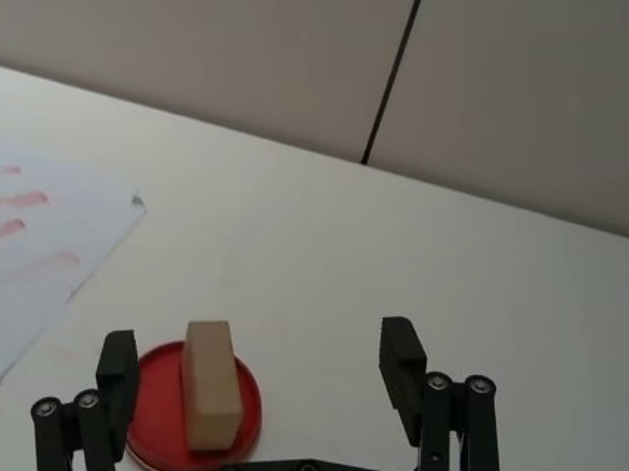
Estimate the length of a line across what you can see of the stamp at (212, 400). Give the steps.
True size ≈ 5.5 cm
Edge pixels: (206, 320), (216, 451)
Size in pixels = √((216 − 206)² + (451 − 320)²) = 131 px
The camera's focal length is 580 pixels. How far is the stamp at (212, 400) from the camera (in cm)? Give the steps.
Depth = focal length × true size ÷ size in pixels = 580 × 5.5 ÷ 131 = 24.4 cm
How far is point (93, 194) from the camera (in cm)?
38.0
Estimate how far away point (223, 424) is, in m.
0.237
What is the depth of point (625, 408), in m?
0.325
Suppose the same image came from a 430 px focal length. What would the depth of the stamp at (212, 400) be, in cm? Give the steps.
Depth = focal length × true size ÷ size in pixels = 430 × 5.5 ÷ 131 = 18.1 cm
